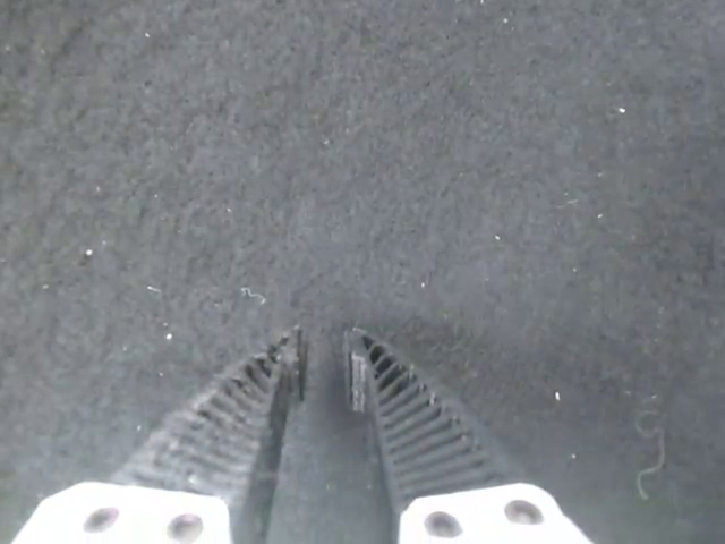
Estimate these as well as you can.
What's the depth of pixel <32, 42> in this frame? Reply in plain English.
Roughly 5.7 inches from the viewpoint.

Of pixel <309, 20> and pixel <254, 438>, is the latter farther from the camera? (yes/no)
no

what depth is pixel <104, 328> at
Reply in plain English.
Roughly 5.4 inches from the viewpoint.

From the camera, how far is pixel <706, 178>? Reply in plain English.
Depth: 5.5 inches.

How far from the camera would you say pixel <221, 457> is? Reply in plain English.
I'd estimate 3.4 inches.

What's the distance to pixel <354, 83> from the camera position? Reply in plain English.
That's 5.6 inches.

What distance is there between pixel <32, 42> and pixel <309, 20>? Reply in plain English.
Around 3.1 inches, point to point.

